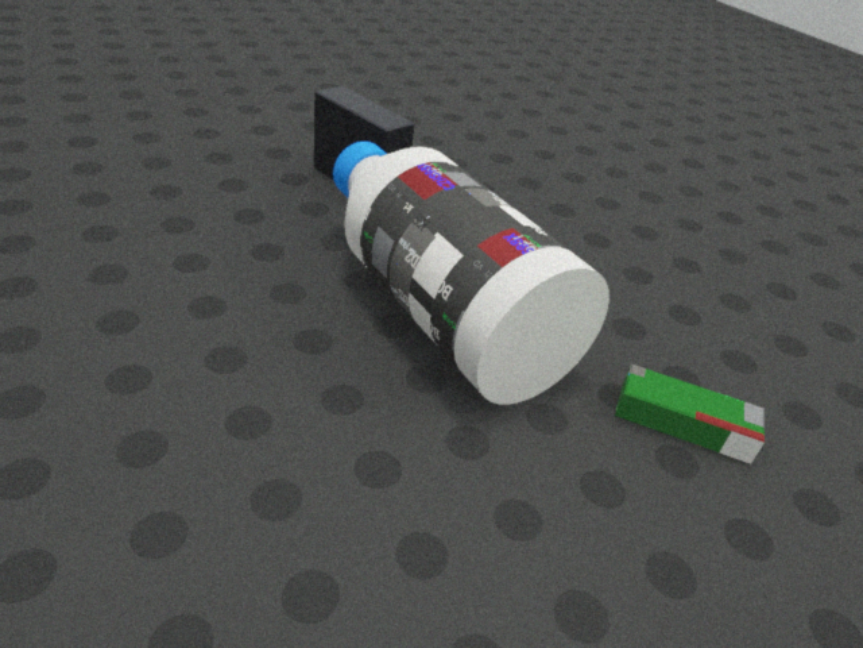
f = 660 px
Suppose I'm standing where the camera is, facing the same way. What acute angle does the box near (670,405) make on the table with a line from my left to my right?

22 degrees

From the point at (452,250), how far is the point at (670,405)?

10 cm

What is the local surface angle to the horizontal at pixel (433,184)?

15 degrees

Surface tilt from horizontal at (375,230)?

73 degrees

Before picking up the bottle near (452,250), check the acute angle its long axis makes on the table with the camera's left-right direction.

57 degrees

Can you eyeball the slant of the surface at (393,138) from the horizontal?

90 degrees

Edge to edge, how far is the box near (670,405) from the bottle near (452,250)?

2 cm

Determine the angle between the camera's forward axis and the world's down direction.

52 degrees

